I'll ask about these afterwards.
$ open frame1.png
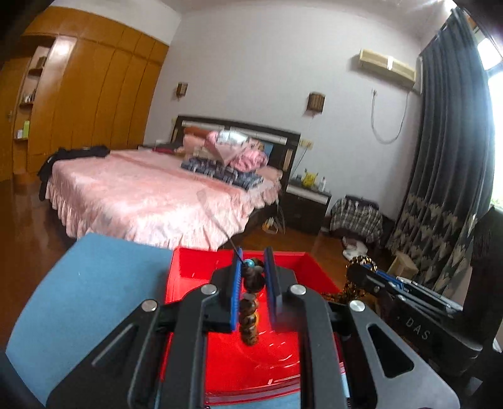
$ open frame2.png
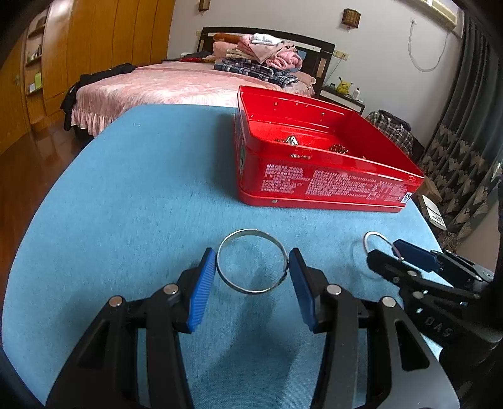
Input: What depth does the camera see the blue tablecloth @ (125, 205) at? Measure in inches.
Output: 6.0
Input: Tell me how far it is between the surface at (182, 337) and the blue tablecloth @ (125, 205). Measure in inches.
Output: 5.0
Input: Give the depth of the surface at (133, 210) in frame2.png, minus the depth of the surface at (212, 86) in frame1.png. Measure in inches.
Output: -89.9
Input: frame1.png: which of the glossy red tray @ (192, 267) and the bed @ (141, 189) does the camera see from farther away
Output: bed
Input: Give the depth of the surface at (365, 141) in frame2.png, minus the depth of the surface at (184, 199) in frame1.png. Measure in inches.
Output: -21.0
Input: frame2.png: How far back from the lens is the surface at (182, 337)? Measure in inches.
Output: 3.6
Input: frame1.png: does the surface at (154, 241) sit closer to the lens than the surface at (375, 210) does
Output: yep
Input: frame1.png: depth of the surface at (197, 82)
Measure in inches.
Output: 98.5
